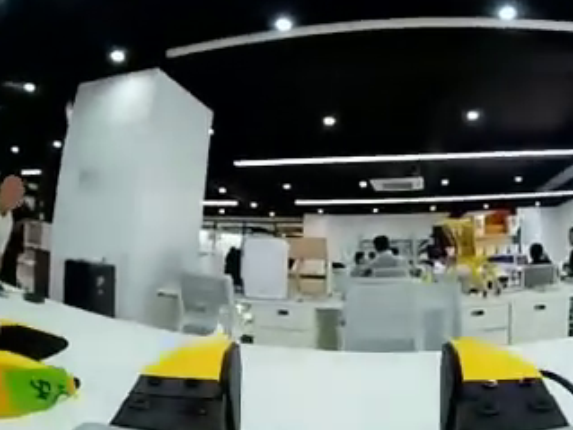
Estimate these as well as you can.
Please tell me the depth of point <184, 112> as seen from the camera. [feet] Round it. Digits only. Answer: 11
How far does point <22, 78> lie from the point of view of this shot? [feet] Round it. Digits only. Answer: 11
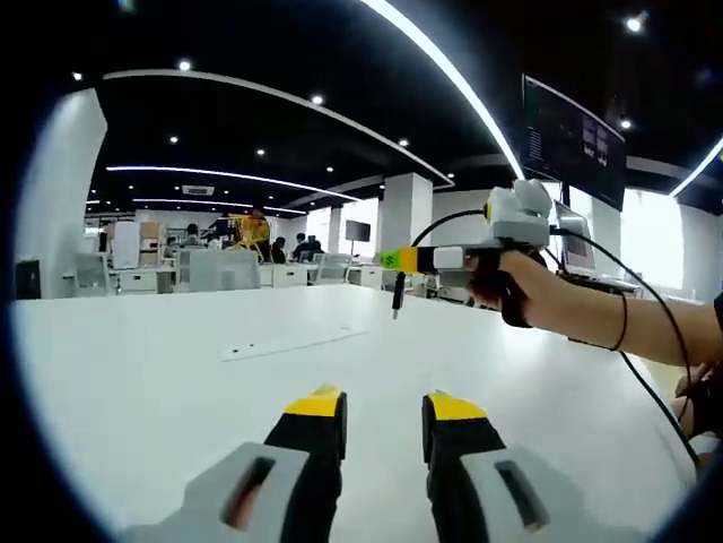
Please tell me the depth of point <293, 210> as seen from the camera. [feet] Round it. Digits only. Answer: 18
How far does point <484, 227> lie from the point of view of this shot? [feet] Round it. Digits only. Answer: 15
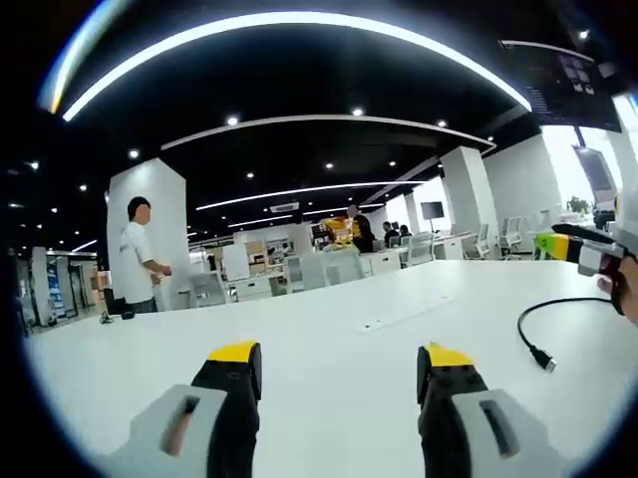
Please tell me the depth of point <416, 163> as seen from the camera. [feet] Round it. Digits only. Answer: 16
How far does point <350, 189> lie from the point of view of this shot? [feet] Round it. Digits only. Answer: 18
